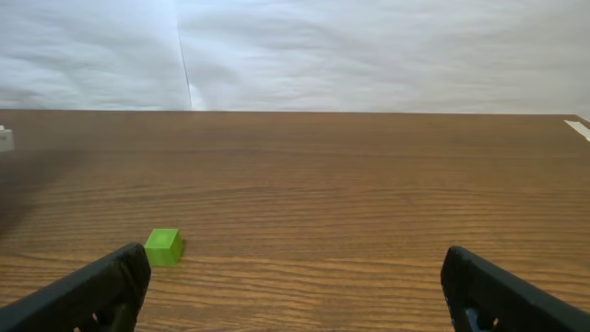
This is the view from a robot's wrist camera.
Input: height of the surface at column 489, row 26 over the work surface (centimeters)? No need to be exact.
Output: 17 centimeters
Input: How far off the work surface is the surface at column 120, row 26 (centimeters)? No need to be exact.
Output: 17 centimeters
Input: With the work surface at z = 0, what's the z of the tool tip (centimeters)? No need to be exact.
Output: 17 centimeters
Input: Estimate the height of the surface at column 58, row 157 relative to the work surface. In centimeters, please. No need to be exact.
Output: 0 centimeters
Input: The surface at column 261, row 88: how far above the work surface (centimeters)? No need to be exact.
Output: 5 centimeters
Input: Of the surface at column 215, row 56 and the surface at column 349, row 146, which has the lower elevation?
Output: The surface at column 349, row 146
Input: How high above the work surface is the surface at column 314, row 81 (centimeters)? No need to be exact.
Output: 6 centimeters
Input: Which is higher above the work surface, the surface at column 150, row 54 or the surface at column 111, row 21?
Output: The surface at column 111, row 21
